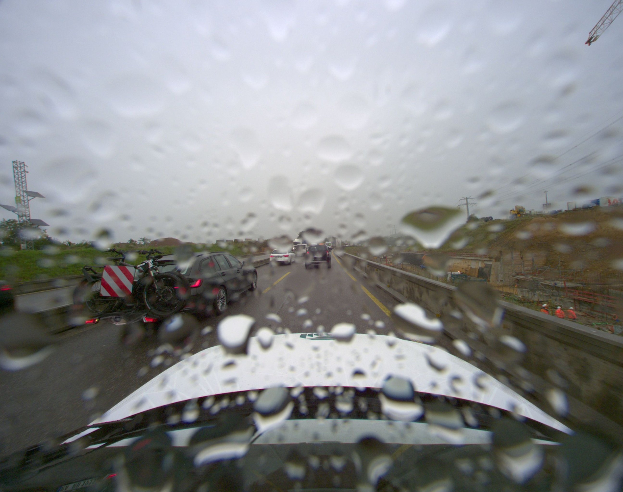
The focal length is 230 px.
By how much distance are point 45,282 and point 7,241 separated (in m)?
80.2

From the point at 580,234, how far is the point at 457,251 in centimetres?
2884

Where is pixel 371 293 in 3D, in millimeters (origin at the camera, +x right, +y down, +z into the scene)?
(1696, 1478, 7139)

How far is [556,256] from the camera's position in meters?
48.8

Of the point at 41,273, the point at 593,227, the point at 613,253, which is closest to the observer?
the point at 41,273

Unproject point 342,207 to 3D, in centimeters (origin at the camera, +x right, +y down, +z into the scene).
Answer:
(603, -818, 5222)

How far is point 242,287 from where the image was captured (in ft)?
22.7

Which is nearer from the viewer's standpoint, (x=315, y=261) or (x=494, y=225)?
(x=315, y=261)

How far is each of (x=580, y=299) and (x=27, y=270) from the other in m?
48.1

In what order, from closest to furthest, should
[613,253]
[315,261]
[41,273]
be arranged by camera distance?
1. [41,273]
2. [315,261]
3. [613,253]

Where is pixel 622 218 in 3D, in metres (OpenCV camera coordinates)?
(60.96, -5.14, 46.29)

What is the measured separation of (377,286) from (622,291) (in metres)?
42.3

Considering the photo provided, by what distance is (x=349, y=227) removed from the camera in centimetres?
5252

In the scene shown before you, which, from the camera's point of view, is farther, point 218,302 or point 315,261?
point 315,261

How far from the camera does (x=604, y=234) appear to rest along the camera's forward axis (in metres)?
46.9

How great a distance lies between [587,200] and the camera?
66068 mm

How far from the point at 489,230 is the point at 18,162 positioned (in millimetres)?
90817

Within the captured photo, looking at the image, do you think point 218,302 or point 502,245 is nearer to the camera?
point 218,302

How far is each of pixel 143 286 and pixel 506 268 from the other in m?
64.9

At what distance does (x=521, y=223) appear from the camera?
61.2 m

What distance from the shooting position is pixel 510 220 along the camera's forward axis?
6796 cm

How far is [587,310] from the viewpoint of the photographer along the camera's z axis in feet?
98.0

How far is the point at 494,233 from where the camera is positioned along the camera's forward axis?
67.1 meters
